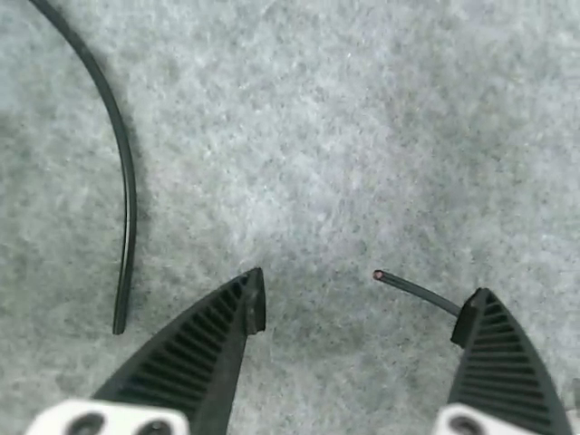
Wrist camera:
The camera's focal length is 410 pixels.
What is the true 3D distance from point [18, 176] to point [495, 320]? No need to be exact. 14 centimeters
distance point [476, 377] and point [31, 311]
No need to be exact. 12 centimeters
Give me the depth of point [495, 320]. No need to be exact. 11 centimeters
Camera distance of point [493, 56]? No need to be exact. 15 centimeters
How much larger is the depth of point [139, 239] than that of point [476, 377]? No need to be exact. 4 centimeters
